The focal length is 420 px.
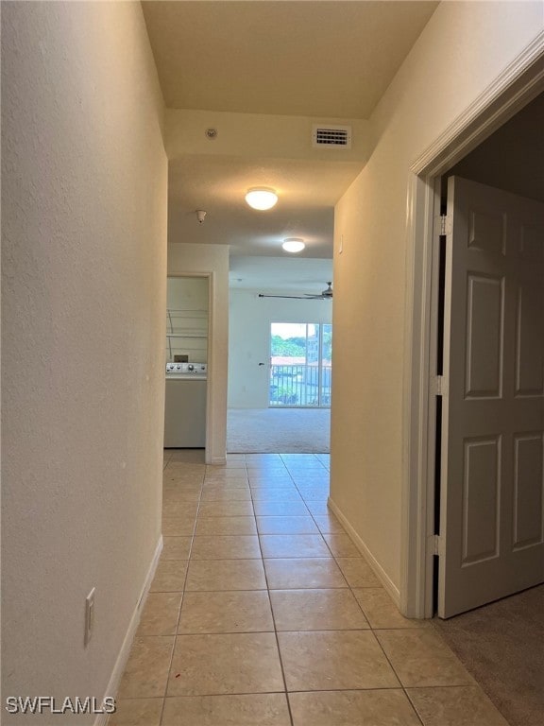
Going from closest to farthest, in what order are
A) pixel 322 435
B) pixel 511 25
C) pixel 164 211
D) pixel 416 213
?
pixel 511 25 < pixel 416 213 < pixel 164 211 < pixel 322 435

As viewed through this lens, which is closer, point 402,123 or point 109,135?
point 109,135

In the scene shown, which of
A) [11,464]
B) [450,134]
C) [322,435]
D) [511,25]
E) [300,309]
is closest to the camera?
[11,464]

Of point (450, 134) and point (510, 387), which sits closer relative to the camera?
point (450, 134)

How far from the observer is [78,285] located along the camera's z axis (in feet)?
3.39

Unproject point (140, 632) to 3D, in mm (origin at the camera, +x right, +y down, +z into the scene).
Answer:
(-545, 1115, 1750)

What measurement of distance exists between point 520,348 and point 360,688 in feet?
5.32

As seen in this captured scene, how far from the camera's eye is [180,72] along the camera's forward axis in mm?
2066

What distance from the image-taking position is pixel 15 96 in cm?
71

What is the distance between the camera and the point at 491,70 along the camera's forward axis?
1306 millimetres

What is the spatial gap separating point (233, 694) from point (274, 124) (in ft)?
8.79

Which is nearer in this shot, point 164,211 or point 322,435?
point 164,211

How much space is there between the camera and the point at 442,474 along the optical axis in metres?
1.88

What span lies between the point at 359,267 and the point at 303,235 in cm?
150

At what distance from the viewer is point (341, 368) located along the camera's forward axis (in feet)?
10.1

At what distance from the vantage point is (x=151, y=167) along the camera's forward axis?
6.50 ft

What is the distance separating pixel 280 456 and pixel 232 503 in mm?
1712

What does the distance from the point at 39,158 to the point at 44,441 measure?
551 mm

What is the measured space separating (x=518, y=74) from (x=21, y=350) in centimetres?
144

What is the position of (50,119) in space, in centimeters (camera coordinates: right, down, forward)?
(-44, -49, 85)

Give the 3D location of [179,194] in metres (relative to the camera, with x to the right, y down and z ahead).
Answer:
(-0.66, -1.20, 3.02)

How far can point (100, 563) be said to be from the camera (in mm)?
1258

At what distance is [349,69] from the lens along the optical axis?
2.04 m
